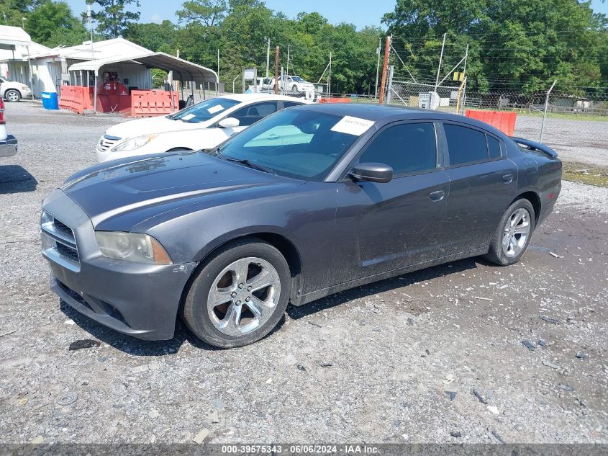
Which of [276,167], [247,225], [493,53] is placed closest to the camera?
[247,225]

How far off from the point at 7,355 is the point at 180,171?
5.66 ft

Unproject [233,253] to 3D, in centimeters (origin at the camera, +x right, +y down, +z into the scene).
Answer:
(-46, 17, 340)

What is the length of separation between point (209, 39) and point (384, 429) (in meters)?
78.5

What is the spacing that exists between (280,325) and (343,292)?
0.90 m

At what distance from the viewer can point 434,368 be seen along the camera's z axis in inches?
140

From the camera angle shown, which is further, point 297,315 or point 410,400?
point 297,315

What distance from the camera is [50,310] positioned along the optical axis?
13.1 ft

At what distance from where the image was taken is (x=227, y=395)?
3.08 m

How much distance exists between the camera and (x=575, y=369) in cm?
369

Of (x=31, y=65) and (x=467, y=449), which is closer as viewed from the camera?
(x=467, y=449)

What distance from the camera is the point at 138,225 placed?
3152 mm

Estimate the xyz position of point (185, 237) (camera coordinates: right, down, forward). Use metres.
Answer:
(-0.73, 0.06, 3.19)

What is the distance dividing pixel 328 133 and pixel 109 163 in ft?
6.28

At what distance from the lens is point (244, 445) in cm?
270

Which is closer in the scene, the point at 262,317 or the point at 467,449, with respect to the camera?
the point at 467,449

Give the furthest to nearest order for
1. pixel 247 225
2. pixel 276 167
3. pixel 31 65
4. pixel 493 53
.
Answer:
pixel 493 53
pixel 31 65
pixel 276 167
pixel 247 225

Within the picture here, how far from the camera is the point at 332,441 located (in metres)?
2.77

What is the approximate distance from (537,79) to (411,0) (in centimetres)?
2074

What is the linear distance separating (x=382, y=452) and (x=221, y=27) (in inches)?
3170

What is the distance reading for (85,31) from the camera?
79.4 m

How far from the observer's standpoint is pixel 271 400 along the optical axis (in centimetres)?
309

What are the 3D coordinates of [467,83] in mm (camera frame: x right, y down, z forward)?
(16940, -14925, 53969)
